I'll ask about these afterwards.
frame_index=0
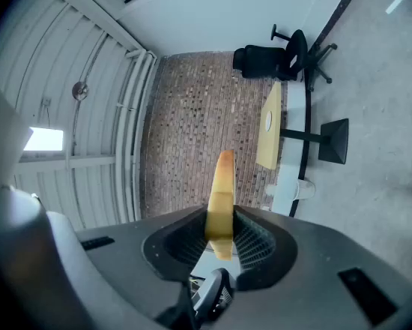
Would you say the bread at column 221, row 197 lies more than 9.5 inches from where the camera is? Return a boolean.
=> False
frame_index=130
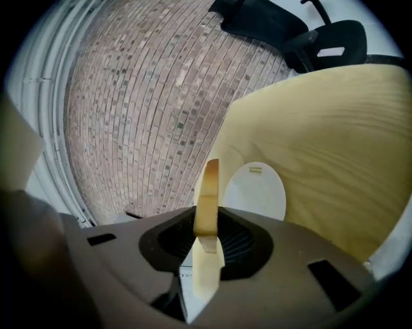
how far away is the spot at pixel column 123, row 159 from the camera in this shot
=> About 30.8 inches.
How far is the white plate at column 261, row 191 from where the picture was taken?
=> About 5.9 inches.
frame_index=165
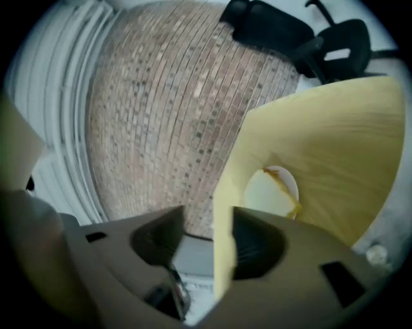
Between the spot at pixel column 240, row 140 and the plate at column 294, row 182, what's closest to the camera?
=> The plate at column 294, row 182.
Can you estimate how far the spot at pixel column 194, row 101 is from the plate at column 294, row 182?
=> About 31.1 inches.
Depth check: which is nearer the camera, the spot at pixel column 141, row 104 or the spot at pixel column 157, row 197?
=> The spot at pixel column 141, row 104.
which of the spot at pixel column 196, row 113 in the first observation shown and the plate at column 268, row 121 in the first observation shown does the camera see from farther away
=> The spot at pixel column 196, row 113 in the first observation shown.
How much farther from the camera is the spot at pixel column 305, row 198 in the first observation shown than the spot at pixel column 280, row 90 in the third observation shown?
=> 17.7 inches.
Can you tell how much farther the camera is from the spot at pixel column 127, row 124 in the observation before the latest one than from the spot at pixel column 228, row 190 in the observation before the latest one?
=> About 15.9 inches.
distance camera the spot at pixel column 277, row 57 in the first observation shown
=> About 35.3 inches.
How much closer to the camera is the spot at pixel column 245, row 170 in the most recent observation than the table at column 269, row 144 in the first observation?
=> 14.9 inches.
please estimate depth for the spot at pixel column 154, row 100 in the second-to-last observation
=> About 23.6 inches.
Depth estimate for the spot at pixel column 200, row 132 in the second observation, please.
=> About 29.3 inches.
